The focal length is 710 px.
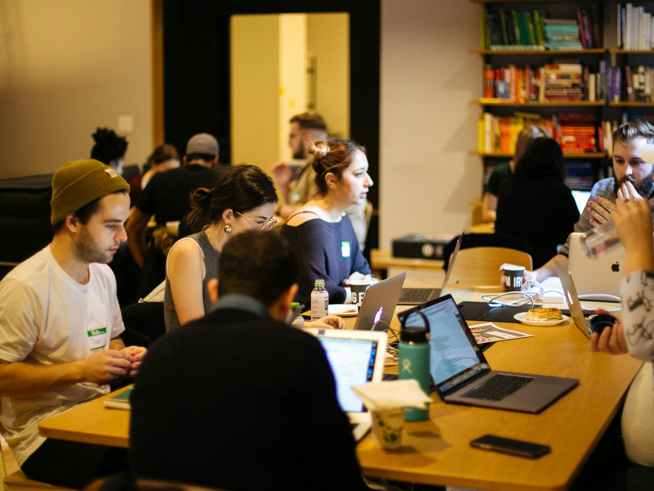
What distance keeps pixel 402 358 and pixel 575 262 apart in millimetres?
1581

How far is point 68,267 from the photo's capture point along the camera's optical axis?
2100 mm

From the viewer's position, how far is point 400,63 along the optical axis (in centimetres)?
638

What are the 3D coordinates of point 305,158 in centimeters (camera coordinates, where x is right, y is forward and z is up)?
(-17, 552, 67)

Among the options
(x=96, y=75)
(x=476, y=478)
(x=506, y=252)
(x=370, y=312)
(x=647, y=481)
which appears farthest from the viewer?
(x=96, y=75)

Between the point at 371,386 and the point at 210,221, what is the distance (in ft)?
4.17

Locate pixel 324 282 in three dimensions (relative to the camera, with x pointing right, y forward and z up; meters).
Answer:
(-0.01, 3.00, -0.16)

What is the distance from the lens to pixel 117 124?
6905 mm

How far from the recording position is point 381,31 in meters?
6.39

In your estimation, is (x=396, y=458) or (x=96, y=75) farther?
(x=96, y=75)

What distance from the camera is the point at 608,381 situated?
194cm

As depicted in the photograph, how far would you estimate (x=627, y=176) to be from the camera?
3310 mm

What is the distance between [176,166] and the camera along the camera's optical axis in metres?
5.20

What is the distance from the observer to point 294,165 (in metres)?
6.76

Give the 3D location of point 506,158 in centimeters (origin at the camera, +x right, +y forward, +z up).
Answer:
(157, 622, 77)

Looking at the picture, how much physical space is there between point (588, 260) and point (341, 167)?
113 cm

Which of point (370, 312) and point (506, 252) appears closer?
point (370, 312)

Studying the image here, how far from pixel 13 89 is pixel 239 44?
2.56m

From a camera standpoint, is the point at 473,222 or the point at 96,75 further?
the point at 96,75

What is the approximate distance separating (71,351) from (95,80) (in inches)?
213

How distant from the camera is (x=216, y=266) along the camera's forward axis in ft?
8.07

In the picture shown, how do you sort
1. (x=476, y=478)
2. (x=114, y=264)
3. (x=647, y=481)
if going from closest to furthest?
(x=476, y=478)
(x=647, y=481)
(x=114, y=264)

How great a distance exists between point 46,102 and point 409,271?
13.1ft
